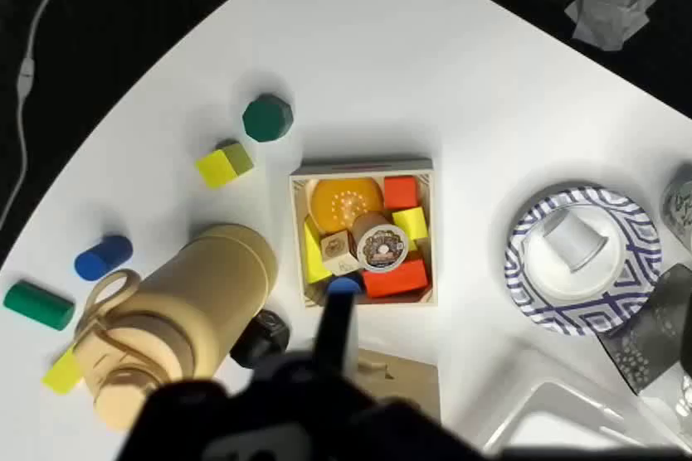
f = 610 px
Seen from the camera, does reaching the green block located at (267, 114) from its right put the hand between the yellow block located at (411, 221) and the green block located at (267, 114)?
Yes.
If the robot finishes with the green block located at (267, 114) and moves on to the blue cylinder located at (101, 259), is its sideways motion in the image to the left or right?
Left.
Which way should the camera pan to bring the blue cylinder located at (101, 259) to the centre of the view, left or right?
Left.
